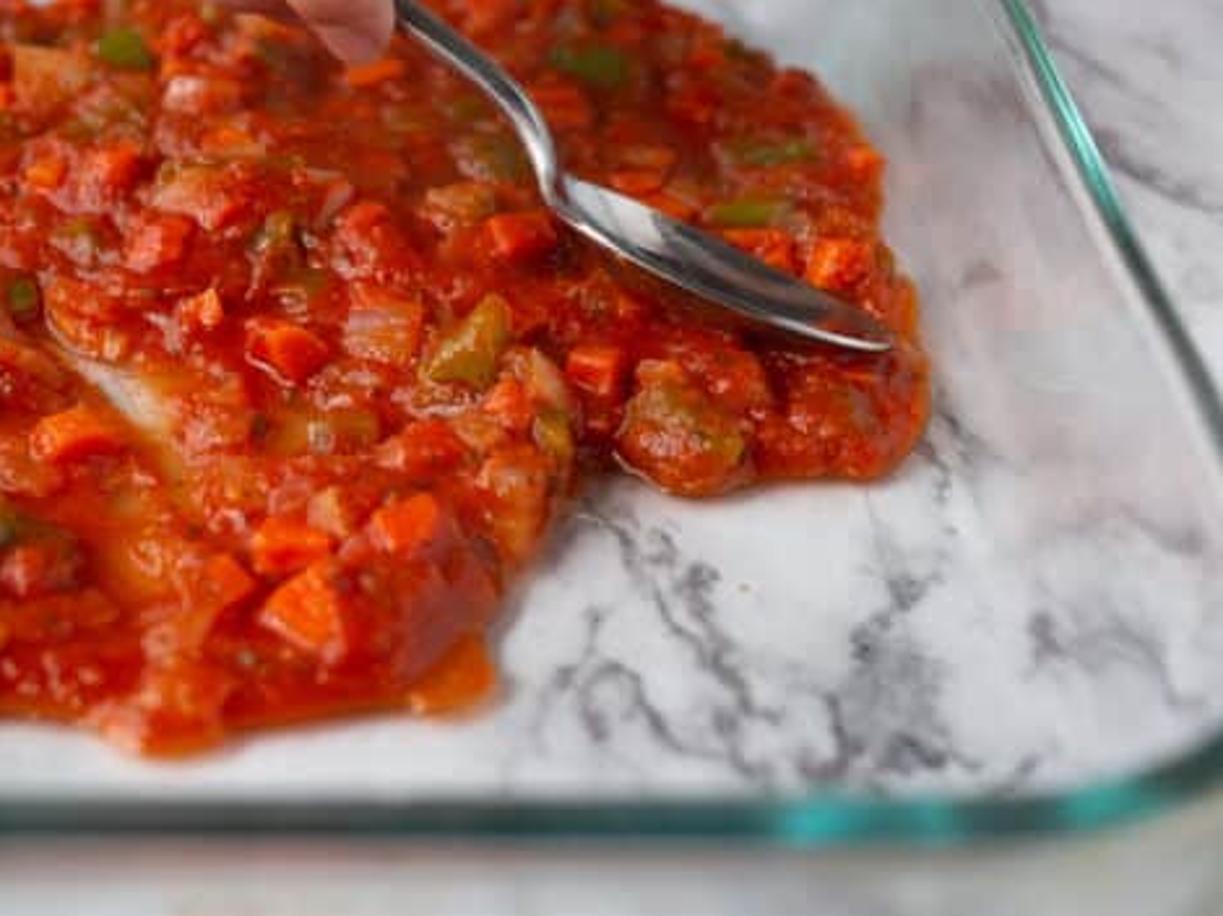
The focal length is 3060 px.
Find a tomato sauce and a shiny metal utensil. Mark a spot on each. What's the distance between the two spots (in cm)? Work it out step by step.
Tomato sauce: at (292, 339), depth ≈ 44.6 cm
Shiny metal utensil: at (644, 222), depth ≈ 45.9 cm
Gap across the image ≈ 5.5 cm
Depth gap = 45.9 - 44.6 = 1.3 cm
Total distance = √(gap across the image² + depth gap²) = √(5.5² + 1.3²) = 5.7 cm
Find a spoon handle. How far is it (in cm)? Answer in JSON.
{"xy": [487, 84], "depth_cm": 47.2}
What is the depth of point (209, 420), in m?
0.437
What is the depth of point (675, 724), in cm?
40.7
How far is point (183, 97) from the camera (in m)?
0.489
